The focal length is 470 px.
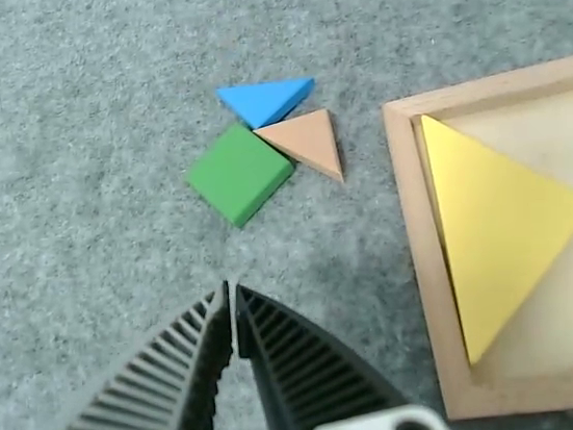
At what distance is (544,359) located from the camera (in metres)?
0.152

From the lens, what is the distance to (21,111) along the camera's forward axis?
0.263 metres

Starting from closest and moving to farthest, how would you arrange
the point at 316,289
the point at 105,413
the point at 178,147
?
the point at 105,413 → the point at 316,289 → the point at 178,147

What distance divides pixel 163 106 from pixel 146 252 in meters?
0.078

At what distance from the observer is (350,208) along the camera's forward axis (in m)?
0.191

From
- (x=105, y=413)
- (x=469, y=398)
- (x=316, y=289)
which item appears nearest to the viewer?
(x=105, y=413)

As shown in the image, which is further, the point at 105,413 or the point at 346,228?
the point at 346,228

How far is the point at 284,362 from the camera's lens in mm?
95

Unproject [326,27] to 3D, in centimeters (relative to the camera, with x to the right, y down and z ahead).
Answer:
(1.9, -9.2, 23.2)

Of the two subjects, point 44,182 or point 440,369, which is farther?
point 44,182

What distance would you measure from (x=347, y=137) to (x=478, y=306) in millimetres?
88

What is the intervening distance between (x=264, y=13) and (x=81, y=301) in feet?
0.552

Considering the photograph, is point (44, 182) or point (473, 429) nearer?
point (473, 429)

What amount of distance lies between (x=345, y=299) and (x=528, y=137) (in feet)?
0.305

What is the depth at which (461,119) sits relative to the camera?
0.190m

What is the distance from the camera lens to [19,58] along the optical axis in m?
0.281

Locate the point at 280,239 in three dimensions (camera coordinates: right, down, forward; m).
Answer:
(-0.003, 0.010, 0.194)

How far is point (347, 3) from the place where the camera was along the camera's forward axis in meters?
0.234

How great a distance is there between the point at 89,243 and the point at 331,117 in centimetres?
12.5

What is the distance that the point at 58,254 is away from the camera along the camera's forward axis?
0.719ft

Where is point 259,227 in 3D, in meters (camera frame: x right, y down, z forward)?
(-0.012, 0.005, 0.199)

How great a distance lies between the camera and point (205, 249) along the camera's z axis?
0.201 m

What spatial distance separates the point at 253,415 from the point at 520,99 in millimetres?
157
